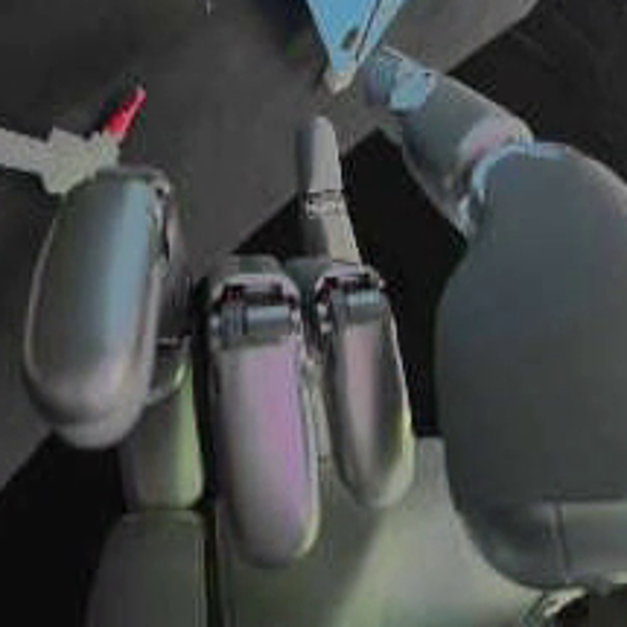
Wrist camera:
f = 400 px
measured depth of the spot at column 94, row 129: 13.1cm.
distance from camera to the spot at column 158, row 36: 12.1cm.
the spot at column 325, row 10/the spot at column 342, row 33 farther from lens: The spot at column 342, row 33.
line length the spot at column 94, row 129 to the spot at column 158, row 36: 3.6cm.
